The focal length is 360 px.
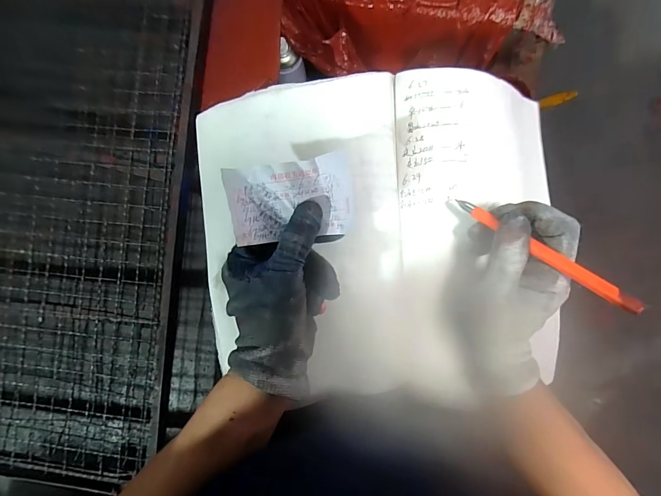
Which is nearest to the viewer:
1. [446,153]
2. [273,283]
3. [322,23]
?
[273,283]

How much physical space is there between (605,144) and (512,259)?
2.357ft

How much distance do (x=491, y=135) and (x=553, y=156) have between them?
2.057ft

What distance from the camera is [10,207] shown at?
695 mm

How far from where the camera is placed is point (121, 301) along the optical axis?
675 mm

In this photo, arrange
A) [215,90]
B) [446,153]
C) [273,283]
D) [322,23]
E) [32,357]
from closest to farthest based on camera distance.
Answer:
[273,283] < [446,153] < [322,23] < [215,90] < [32,357]

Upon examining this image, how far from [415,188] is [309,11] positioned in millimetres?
406

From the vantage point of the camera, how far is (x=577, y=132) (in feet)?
2.578

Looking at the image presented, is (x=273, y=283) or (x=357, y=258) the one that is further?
(x=357, y=258)

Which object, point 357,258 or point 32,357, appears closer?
point 357,258

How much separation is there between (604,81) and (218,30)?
77.5 centimetres

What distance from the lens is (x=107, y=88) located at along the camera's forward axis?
701 mm

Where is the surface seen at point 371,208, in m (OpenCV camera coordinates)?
(0.037, -0.036, 0.327)

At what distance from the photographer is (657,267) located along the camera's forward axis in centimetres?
72.5

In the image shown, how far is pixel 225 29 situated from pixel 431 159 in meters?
0.526

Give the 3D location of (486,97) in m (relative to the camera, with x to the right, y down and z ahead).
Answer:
(0.136, -0.131, 0.313)

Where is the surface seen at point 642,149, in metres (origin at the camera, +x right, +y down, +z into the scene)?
(0.623, -0.197, 0.718)

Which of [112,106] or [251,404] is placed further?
[112,106]

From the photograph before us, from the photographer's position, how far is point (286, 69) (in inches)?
24.01

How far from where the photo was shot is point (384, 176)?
32.5 centimetres

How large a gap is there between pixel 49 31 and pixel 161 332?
2.120 feet

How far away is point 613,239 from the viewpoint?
768 mm

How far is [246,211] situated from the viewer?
0.274 meters
